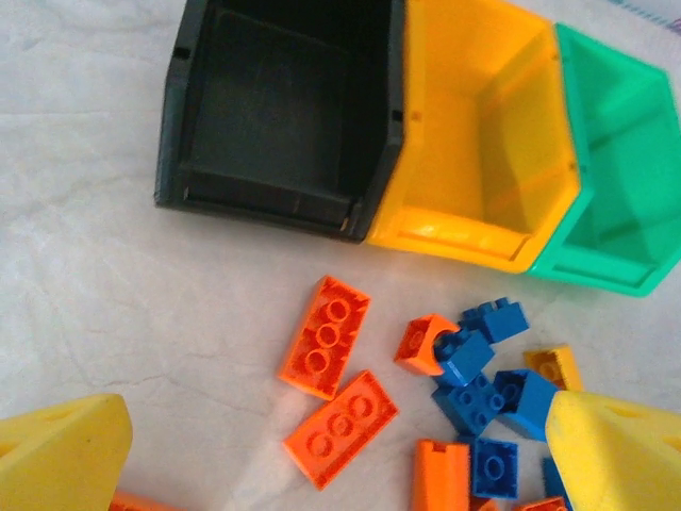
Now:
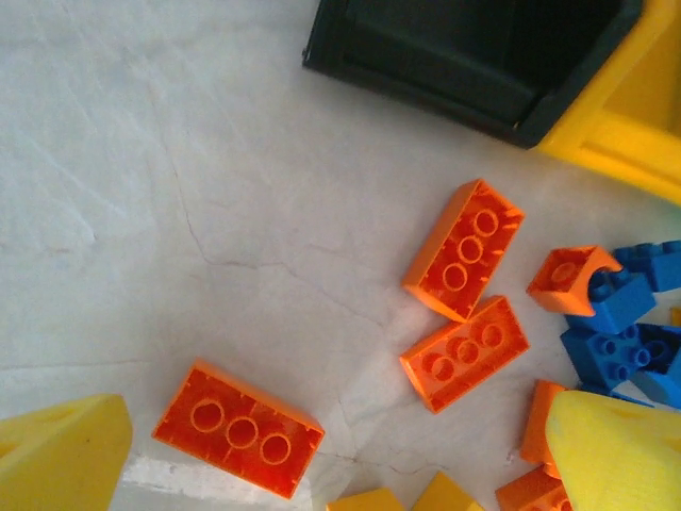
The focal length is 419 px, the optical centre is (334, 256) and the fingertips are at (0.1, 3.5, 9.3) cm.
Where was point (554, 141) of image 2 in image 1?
[376, 234]
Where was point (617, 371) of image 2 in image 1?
[477, 418]
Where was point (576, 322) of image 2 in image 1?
[439, 380]
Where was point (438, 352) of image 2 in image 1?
[318, 431]
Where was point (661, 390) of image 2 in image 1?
[521, 427]
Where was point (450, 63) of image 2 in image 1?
[277, 189]
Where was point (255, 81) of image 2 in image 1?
[129, 222]
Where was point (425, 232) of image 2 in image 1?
[292, 326]
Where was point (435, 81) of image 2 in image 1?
[269, 204]
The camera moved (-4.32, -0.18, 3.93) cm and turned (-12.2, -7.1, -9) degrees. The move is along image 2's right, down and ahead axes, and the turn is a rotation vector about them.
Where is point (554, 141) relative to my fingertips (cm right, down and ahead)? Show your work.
Same point in image 1: (376, 234)
Lens distortion: small
Without the rotation = (376, 234) rotated by (12.2, 7.1, 9) degrees = (442, 153)
Disparity in x = 442 - 554 = -112 px
Pixels from centre = 442 - 334 = 108 px
Depth = (focal length · move right - pixels from centre · move ahead) / disparity = (419 · (-4.32) - 108 · 3.93) / (-112) = (-1810.08 - 424.44) / (-112) = -2234.52 / (-112) = 20.0 cm
Right of the camera ≈ 10.7 cm
Down from the camera ≈ -5.6 cm
Offset = (right, down, depth) - fingertips = (10.7, -5.6, 20.0) - (0.1, 3.5, 9.3) = (10.6, -9.1, 10.7) cm
Would closing now pinch that exact spot? no
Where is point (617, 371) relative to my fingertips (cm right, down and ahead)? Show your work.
Same point in image 1: (477, 418)
Lens distortion: small
Without the rotation = (477, 418) rotated by (12.2, 7.1, 9) degrees = (506, 351)
Disparity in x = 506 - 617 = -111 px
Pixels from centre = 506 - 334 = 172 px
Depth = (focal length · move right - pixels from centre · move ahead) / disparity = (419 · (-4.32) - 172 · 3.93) / (-111) = (-1810.08 - 675.96) / (-111) = -2486.04 / (-111) = 22.4 cm
Right of the camera ≈ 15.4 cm
Down from the camera ≈ 6.2 cm
Offset = (right, down, depth) - fingertips = (15.4, 6.2, 22.4) - (0.1, 3.5, 9.3) = (15.3, 2.7, 13.1) cm
Would closing now pinch that exact spot? no
